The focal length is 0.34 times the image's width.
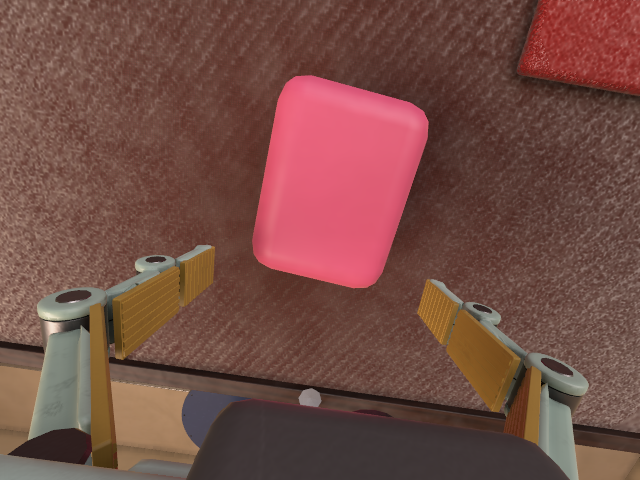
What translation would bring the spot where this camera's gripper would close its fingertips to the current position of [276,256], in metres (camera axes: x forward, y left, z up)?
(0.007, 0.037, 0.020)

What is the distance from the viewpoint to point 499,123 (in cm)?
28.8

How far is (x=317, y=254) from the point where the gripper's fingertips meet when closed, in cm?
2.2

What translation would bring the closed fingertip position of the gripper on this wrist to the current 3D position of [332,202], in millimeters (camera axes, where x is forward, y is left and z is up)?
(-7, -11, 65)

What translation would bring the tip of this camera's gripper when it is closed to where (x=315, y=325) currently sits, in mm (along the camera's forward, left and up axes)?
(158, 6, -95)

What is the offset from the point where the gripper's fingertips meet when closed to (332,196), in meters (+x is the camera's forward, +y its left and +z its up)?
(-0.008, -0.011, 0.069)

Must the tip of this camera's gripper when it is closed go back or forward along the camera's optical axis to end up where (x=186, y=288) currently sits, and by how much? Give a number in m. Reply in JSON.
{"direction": "back", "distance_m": 0.041}

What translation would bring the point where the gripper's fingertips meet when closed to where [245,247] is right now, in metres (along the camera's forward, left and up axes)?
(0.130, 0.102, 0.024)

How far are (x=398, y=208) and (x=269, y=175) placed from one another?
11.1 cm

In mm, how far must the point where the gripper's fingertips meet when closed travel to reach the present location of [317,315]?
173

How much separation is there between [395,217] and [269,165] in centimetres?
11.4

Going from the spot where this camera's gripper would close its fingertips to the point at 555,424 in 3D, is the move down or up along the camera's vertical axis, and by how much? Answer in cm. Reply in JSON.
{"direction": "down", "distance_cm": 3.5}

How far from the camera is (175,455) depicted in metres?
1.444

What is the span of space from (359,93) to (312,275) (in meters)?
0.153

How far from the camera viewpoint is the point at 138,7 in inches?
10.45

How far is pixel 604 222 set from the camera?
315 millimetres

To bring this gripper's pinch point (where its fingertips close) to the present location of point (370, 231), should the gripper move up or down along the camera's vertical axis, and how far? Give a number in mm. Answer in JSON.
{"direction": "up", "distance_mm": 41}

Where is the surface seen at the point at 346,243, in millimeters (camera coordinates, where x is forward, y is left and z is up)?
(204, -23, -3)

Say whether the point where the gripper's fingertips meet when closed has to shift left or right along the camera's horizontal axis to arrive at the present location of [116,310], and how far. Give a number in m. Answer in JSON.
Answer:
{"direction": "left", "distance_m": 0.091}

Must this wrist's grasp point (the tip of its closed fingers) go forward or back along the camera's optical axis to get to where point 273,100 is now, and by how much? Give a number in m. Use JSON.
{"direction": "forward", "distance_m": 0.084}
